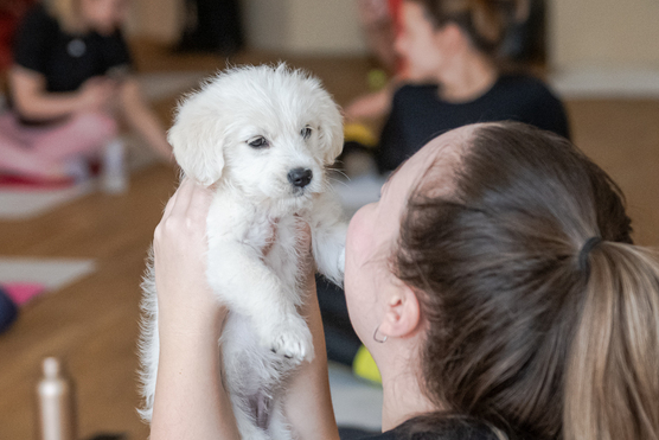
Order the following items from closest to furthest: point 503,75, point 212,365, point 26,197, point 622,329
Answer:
point 622,329, point 212,365, point 503,75, point 26,197

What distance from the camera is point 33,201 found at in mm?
5237

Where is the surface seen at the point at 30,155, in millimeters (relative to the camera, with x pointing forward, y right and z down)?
(5558, -1357, -290)

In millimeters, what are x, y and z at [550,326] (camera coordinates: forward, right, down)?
(949, 168, 81)

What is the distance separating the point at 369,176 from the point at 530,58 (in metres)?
5.22

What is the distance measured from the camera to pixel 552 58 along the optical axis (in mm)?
9557

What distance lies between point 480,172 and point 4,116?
513cm

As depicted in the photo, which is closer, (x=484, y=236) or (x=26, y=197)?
(x=484, y=236)

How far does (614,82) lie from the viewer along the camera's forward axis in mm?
8472

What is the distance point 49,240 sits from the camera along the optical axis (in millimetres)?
4563

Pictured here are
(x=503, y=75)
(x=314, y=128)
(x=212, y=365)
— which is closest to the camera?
(x=212, y=365)

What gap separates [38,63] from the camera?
5.51 metres

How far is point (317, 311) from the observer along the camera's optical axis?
1410 millimetres

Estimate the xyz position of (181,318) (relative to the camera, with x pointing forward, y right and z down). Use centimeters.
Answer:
(122, -15, 10)

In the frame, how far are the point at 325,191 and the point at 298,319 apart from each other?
0.20m

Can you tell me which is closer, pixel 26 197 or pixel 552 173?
pixel 552 173

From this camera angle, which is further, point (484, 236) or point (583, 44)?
point (583, 44)

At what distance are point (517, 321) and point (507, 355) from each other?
0.03 m

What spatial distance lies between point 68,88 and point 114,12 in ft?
1.52

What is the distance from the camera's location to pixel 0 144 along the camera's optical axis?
5.54m

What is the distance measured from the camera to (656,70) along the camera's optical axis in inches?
356

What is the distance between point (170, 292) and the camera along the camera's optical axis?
1.27 metres

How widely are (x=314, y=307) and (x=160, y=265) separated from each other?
0.20 m
